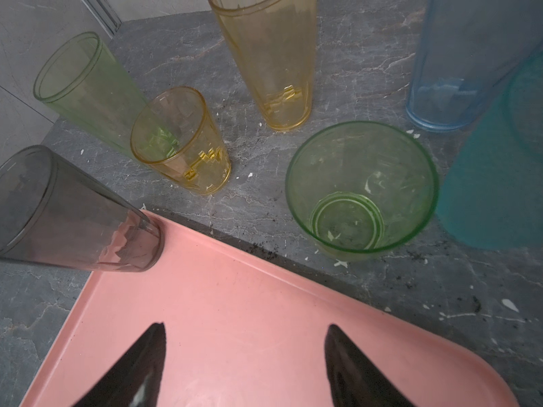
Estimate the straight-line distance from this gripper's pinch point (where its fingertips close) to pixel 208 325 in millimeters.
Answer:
146

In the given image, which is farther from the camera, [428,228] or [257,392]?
[428,228]

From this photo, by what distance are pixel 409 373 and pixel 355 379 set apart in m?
0.139

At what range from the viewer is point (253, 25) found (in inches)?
6.53

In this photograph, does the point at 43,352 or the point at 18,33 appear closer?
the point at 43,352

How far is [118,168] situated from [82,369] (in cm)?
25.0

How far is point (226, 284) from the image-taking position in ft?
0.746

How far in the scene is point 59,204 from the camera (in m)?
0.140

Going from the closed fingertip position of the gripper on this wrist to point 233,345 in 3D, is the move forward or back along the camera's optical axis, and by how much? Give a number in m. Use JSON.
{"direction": "forward", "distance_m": 0.113}

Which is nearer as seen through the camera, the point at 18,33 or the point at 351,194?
the point at 351,194

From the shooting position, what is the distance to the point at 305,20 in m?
0.180

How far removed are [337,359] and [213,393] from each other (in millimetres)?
165

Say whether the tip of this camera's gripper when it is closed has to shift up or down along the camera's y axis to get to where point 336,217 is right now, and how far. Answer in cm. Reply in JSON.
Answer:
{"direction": "up", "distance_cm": 3.8}

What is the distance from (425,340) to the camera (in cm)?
18.0

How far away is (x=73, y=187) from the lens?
0.151 metres

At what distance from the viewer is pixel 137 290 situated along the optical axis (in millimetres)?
246

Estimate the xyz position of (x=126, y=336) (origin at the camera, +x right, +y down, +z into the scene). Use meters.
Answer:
(-0.157, 0.136, 0.229)

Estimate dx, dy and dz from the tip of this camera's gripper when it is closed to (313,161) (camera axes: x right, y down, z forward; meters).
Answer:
(0.043, -0.080, 0.085)

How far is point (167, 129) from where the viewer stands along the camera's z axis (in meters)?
0.244

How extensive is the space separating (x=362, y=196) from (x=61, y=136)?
548 mm

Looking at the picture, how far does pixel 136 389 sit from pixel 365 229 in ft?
0.669

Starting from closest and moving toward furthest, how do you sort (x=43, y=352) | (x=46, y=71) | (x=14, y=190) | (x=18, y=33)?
(x=14, y=190) < (x=46, y=71) < (x=43, y=352) < (x=18, y=33)

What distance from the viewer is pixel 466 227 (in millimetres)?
179

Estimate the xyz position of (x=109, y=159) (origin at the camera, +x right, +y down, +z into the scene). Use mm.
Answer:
(-268, -68, 345)

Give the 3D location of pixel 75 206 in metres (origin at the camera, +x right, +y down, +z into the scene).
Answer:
(-0.145, 0.002, 0.152)

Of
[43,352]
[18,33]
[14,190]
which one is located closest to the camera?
[14,190]
